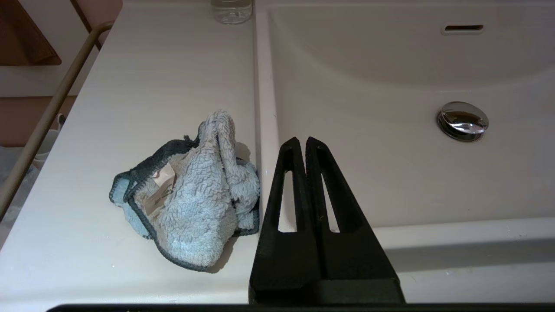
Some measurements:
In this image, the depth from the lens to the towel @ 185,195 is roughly 202 mm.
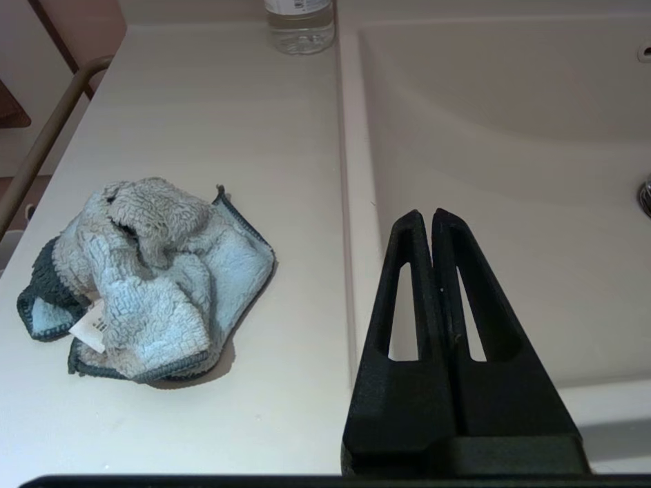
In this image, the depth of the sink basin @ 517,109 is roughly 441 mm.
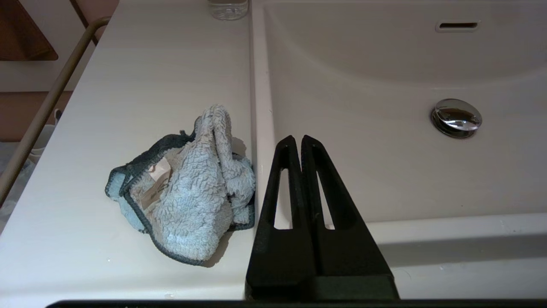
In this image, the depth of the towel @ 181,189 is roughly 199 mm.
